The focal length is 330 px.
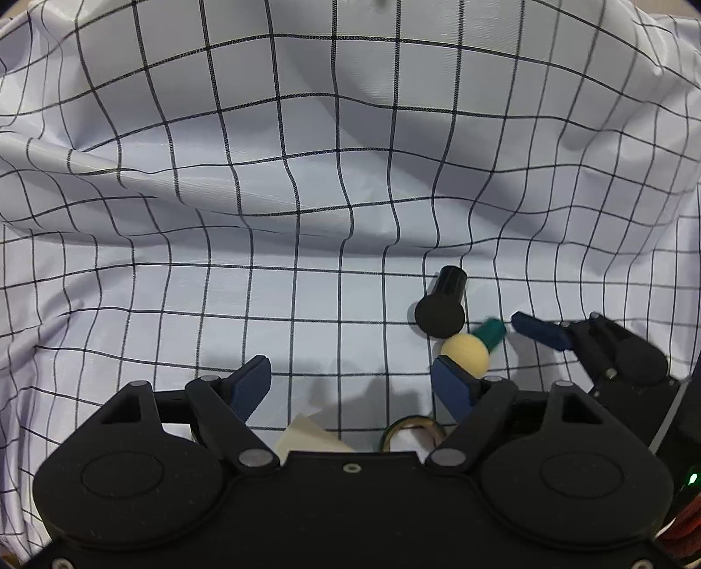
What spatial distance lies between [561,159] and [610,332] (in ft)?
0.509

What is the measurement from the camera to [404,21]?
14.6 centimetres

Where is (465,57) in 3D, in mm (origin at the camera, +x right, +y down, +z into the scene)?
(71, -146, 162)

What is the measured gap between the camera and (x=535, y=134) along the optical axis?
0.208 m

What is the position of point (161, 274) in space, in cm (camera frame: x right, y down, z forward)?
(-16.2, -1.0, 24.1)

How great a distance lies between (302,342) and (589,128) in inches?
11.86

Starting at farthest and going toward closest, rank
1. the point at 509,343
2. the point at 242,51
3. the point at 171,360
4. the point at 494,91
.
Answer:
the point at 509,343, the point at 171,360, the point at 494,91, the point at 242,51

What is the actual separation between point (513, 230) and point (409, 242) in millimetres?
109

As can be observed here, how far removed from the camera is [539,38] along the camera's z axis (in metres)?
0.146

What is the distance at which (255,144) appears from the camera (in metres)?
0.198

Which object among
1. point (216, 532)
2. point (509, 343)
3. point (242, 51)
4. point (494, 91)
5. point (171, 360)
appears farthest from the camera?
point (509, 343)

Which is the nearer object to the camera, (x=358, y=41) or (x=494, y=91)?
(x=358, y=41)

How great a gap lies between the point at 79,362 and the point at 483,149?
359mm

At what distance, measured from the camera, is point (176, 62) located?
0.141 meters

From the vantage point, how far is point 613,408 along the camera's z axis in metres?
0.126

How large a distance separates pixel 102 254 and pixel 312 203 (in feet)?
0.646

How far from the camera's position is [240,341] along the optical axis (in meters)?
0.231

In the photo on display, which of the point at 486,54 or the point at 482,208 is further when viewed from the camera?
the point at 482,208

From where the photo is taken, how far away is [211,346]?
0.739 ft

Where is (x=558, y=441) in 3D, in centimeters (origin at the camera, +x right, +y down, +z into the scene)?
(4.6, 3.5, 5.6)

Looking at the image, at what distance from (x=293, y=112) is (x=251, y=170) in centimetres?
4.9

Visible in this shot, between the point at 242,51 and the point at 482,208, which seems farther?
the point at 482,208

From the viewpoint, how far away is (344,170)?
22.3cm
